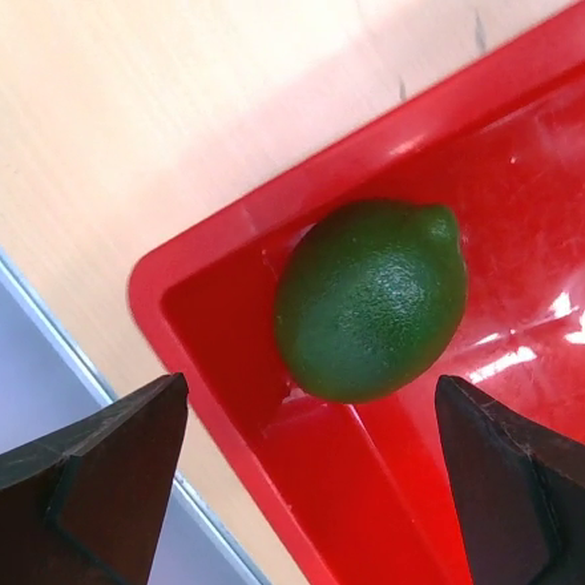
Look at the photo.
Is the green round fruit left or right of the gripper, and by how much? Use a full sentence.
To be in line with the green round fruit, the fingertips should slide 0.019 metres right.
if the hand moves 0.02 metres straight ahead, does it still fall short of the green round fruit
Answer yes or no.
yes
